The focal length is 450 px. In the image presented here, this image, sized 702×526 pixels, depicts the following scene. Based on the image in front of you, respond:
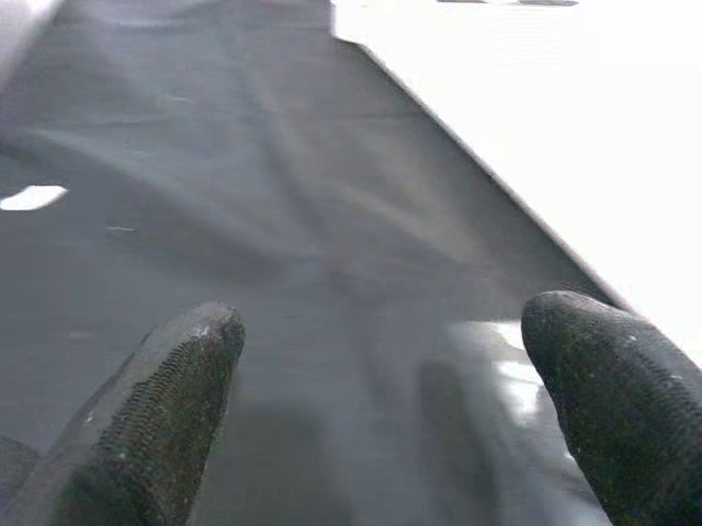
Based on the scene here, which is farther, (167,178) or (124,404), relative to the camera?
(167,178)

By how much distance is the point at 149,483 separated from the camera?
6.1 centimetres

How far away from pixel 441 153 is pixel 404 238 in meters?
0.08

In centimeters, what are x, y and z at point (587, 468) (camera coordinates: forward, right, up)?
(7.9, 4.2, -3.7)

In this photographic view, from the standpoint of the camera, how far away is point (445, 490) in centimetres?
12.9

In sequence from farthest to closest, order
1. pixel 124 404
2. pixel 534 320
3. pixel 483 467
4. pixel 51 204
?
pixel 51 204, pixel 483 467, pixel 534 320, pixel 124 404

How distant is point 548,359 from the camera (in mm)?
92

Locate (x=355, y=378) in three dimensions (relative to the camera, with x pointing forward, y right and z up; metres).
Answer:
(0.149, 0.001, -0.039)

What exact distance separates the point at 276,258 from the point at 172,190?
6.4 centimetres

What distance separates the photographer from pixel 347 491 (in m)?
0.12

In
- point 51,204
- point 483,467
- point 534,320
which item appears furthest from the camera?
point 51,204

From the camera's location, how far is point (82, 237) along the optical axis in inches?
7.09

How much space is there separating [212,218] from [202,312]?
114 mm

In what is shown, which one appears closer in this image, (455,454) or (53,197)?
(455,454)

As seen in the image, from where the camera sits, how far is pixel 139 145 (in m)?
0.23

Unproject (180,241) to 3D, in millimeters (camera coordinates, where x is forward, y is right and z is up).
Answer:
(185, -72, 9)

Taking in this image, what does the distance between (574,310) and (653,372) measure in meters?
0.02

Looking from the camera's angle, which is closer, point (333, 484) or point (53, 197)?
point (333, 484)

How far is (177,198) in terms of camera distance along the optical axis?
202mm

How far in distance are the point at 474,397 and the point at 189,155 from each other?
178 millimetres

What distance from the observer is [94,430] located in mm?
61

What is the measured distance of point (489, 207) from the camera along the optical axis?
0.740 ft
